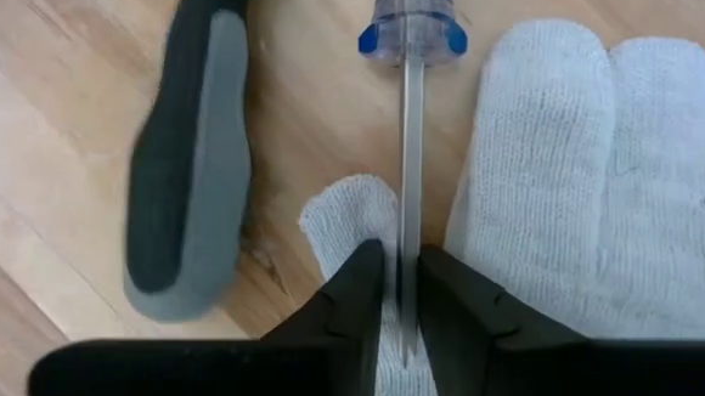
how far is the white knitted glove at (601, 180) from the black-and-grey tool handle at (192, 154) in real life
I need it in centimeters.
Approx. 9.1 centimetres
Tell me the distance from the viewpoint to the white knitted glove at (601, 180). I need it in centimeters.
Approx. 8.2 centimetres
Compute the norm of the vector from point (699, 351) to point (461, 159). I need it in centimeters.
Approx. 7.0 centimetres
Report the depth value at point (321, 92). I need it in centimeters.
Approx. 10.6 centimetres
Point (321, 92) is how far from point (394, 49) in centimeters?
Approx. 2.5 centimetres
